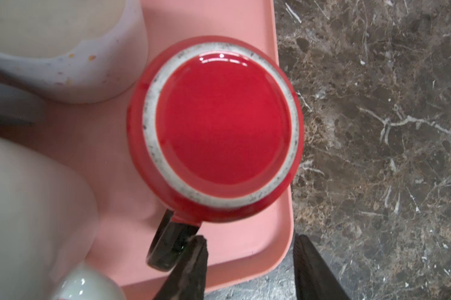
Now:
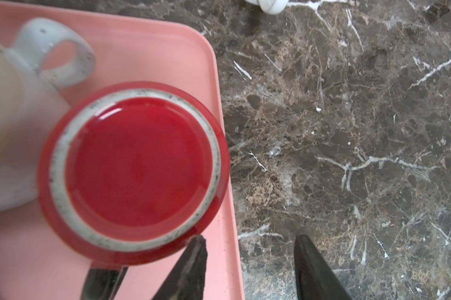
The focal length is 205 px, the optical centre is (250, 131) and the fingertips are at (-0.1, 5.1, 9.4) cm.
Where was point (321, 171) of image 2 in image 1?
[362, 121]
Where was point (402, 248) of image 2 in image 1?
[432, 205]
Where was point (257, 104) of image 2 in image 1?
[305, 47]
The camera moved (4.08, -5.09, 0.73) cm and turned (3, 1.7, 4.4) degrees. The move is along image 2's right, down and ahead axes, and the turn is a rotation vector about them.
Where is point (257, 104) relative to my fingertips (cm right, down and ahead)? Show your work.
Same point in image 1: (305, 47)
Lens distortion: small, but non-square pixels can throw off triangulation
Depth by eye ≈ 22.5 cm
Right of the camera ≈ 0.7 cm
Down from the camera ≈ -2.8 cm
Offset = (right, down, depth) - fingertips = (0.7, -2.8, 22.5) - (-0.1, 5.1, 9.4) = (0.8, -7.9, 13.1) cm
Between the fingers? no
